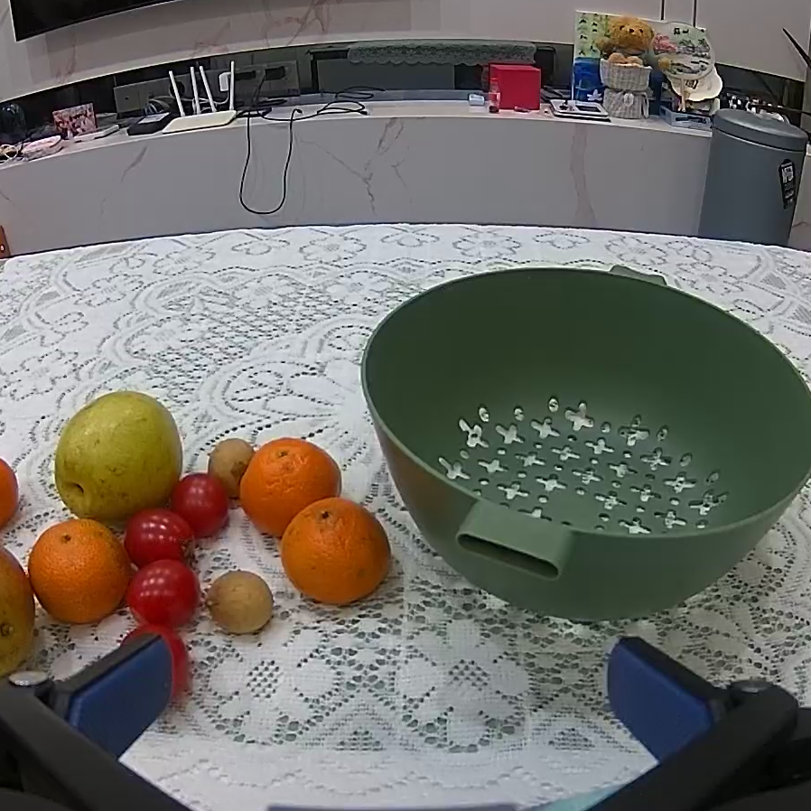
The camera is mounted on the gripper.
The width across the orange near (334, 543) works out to four centimetres.
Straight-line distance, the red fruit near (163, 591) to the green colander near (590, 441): twenty-three centimetres.
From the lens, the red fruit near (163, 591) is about twenty-six centimetres away.
